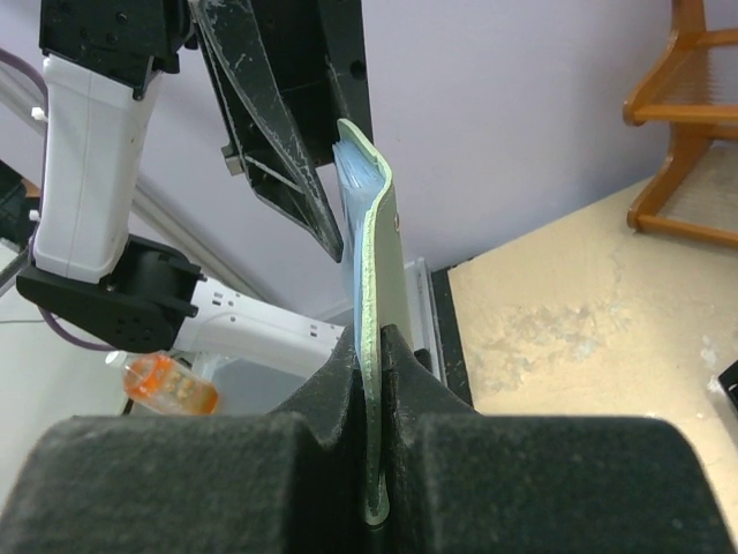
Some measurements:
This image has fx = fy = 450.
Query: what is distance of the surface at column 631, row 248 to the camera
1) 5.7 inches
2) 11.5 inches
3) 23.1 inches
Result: 3
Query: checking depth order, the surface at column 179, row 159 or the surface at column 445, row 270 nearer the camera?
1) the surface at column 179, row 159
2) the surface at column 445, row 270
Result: 1
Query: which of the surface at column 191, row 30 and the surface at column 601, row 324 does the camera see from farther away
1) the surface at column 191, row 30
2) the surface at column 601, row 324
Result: 2
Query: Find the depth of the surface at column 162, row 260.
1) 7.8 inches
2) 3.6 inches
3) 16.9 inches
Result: 3
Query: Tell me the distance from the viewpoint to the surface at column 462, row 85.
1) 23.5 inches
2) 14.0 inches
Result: 1
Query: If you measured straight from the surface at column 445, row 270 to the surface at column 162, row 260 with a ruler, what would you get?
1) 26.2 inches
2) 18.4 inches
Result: 2
